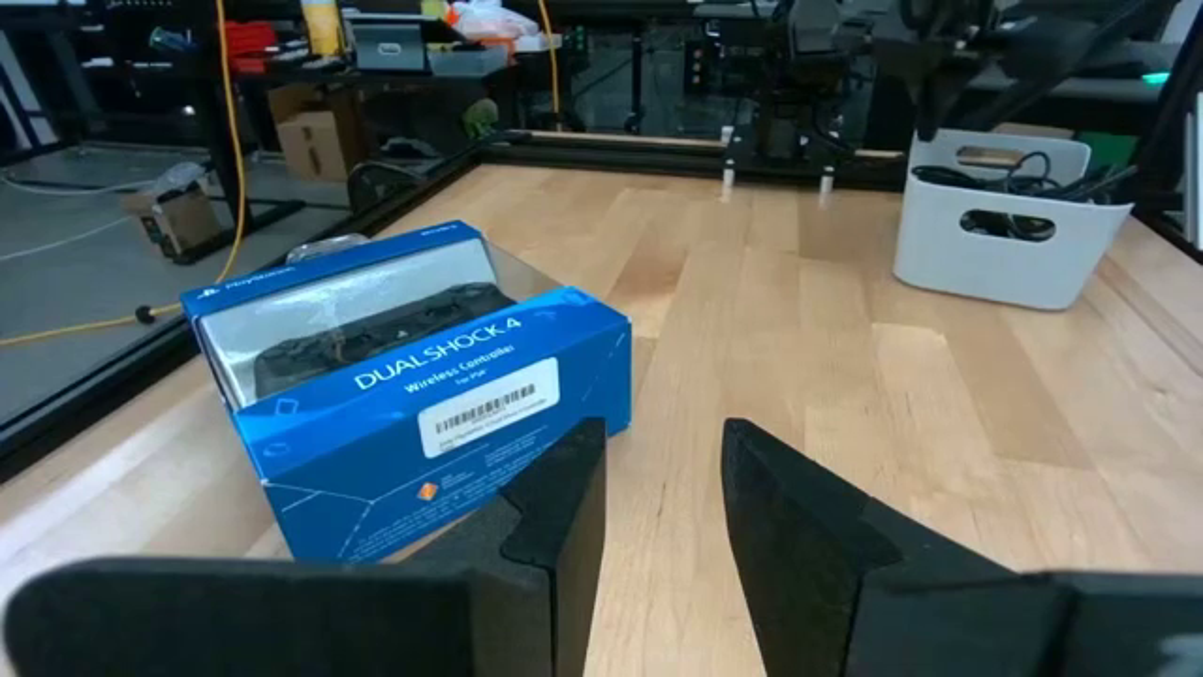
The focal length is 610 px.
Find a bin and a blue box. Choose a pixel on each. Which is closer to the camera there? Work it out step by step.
Bin: at (997, 237), depth ≈ 43.1 cm
Blue box: at (414, 407), depth ≈ 24.1 cm
Compare the depths: 24.1 < 43.1
Answer: blue box
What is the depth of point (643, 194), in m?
0.666
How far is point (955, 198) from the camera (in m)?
0.424
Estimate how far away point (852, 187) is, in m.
0.685
